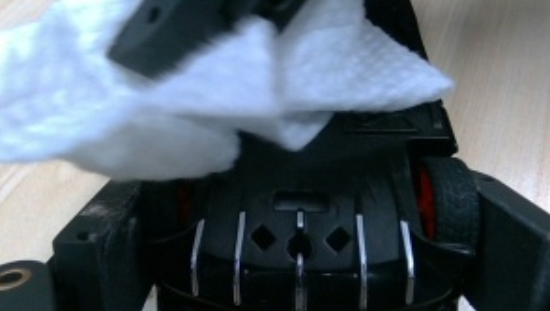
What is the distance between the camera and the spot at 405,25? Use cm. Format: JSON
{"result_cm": 10.3}
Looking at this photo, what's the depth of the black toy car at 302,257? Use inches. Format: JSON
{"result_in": 2.7}
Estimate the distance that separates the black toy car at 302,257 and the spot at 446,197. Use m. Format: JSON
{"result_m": 0.029}
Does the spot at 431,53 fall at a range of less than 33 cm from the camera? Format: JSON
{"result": true}
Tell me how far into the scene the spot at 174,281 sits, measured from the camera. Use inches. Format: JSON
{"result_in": 3.0}
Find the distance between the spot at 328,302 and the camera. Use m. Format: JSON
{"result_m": 0.069}
